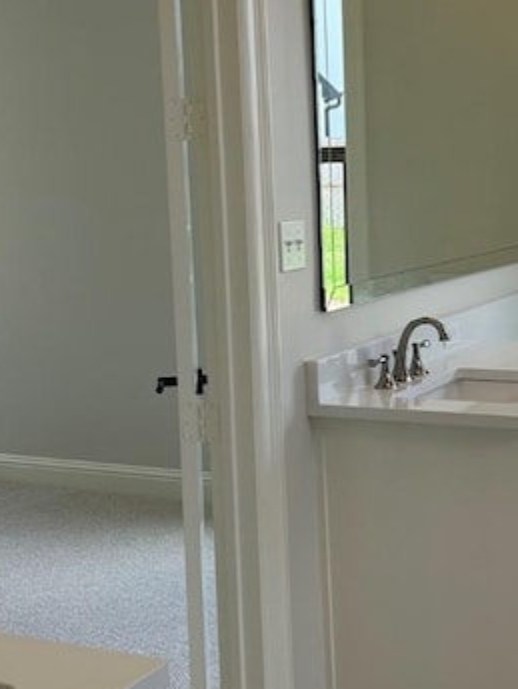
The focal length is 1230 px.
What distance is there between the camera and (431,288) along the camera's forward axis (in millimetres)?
3190

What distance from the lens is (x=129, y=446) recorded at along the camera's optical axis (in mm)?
5268

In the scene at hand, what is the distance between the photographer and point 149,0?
4895mm

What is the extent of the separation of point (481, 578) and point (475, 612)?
76 millimetres

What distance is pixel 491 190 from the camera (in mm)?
3546

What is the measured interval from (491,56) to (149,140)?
1842 millimetres

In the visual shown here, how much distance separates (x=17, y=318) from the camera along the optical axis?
5.45 m

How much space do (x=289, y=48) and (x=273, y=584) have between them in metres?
1.10

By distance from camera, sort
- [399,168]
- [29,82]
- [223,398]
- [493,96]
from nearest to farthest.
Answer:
[223,398] < [399,168] < [493,96] < [29,82]

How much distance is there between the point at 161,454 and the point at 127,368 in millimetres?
386

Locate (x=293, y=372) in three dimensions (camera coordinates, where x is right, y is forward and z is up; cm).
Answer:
(7, 259, -6)

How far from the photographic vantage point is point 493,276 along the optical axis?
11.8 ft

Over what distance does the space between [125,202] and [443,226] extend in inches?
84.6

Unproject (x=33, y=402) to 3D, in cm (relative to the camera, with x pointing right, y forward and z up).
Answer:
(-99, 549, -25)

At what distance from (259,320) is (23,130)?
312cm

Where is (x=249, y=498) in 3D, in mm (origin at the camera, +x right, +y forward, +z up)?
(-18, 2479, -306)

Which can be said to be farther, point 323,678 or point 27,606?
point 27,606

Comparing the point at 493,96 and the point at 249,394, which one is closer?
the point at 249,394

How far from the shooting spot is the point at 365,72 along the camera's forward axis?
2.84 meters

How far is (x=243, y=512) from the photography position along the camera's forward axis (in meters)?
2.48

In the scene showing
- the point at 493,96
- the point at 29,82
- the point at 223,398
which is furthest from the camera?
the point at 29,82

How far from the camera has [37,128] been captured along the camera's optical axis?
17.2 feet

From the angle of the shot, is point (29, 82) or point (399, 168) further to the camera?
point (29, 82)
